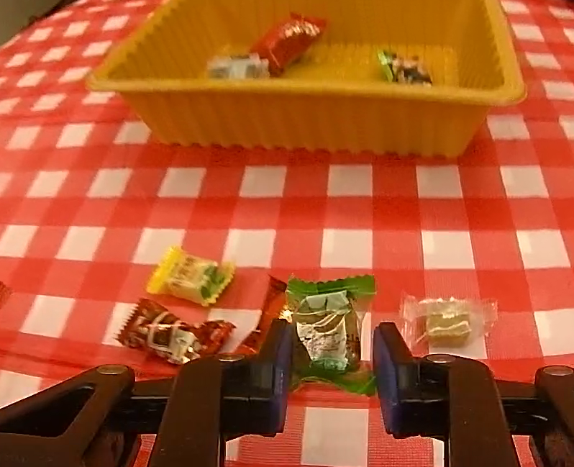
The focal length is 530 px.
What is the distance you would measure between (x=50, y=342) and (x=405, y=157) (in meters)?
0.24

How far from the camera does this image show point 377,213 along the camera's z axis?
0.31 metres

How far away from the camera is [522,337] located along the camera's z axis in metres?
0.24

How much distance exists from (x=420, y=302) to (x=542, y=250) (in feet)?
0.28

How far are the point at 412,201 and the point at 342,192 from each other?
43mm

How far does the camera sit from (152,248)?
31.1 cm

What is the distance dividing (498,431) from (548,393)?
0.02m

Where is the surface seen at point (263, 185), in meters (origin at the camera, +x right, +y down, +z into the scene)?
(-0.015, -0.030, 0.337)

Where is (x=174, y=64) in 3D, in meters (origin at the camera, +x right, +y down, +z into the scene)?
(-0.093, -0.135, 0.414)

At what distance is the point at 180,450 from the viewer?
68 millimetres

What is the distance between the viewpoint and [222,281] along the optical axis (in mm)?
277

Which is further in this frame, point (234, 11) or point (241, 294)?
point (234, 11)

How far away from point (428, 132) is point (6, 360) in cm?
27.9

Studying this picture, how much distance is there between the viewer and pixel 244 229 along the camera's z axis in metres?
0.31

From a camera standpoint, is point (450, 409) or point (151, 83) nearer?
point (450, 409)

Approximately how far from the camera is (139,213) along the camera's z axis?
33.4 centimetres

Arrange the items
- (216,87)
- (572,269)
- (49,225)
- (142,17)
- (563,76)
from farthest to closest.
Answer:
(142,17) → (563,76) → (49,225) → (216,87) → (572,269)

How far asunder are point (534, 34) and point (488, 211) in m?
0.26

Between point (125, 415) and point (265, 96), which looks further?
point (265, 96)

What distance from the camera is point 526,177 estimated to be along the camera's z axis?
1.030ft

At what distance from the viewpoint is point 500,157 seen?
0.33 m

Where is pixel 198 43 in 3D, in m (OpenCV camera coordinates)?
(-0.080, -0.165, 0.448)

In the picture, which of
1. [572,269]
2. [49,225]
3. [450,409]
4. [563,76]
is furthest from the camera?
[563,76]
